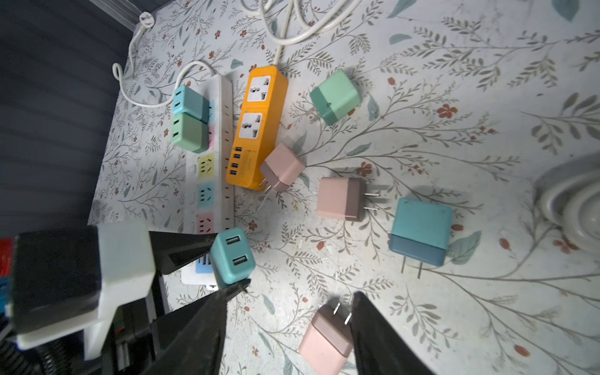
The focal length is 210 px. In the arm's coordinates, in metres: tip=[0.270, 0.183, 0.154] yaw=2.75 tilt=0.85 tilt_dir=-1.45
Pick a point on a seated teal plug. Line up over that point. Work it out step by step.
Seated teal plug: at (188, 98)
Spot straight below the gripper: (359, 269)
Offset right in the picture ≈ -0.211 m
Offset up in the picture ≈ 0.210 m
Picture right, in the arm's axes = (cos(yaw), sin(yaw)) = (cos(2.75), sin(2.75)) = (-0.924, 0.382)
Picture up, in the arm's axes = (-sin(yaw), cos(yaw)) = (-0.382, -0.924)
Move = offset right * picture right + offset up * picture up = -0.211 * (-0.924, 0.382) + 0.210 * (-0.382, -0.924) = (0.115, -0.275) m
Goal = tip + move = (0.270, 0.183) + (0.115, -0.275) = (0.385, -0.092) m
Distance to move = sqrt(0.115^2 + (-0.275)^2) = 0.298 m
Already lined up (within 0.02 m)? 0.298 >= 0.02, so no
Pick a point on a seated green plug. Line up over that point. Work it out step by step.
Seated green plug: at (188, 133)
Spot straight below the gripper: (359, 269)
Offset right in the picture ≈ -0.207 m
Offset up in the picture ≈ 0.160 m
Picture right, in the arm's axes = (cos(yaw), sin(yaw)) = (cos(2.75), sin(2.75)) = (-0.924, 0.382)
Picture up, in the arm's axes = (-sin(yaw), cos(yaw)) = (-0.382, -0.924)
Move = offset right * picture right + offset up * picture up = -0.207 * (-0.924, 0.382) + 0.160 * (-0.382, -0.924) = (0.130, -0.227) m
Goal = tip + move = (0.270, 0.183) + (0.130, -0.227) = (0.400, -0.044) m
Distance to move = sqrt(0.130^2 + (-0.227)^2) = 0.262 m
Already lined up (within 0.02 m)? 0.262 >= 0.02, so no
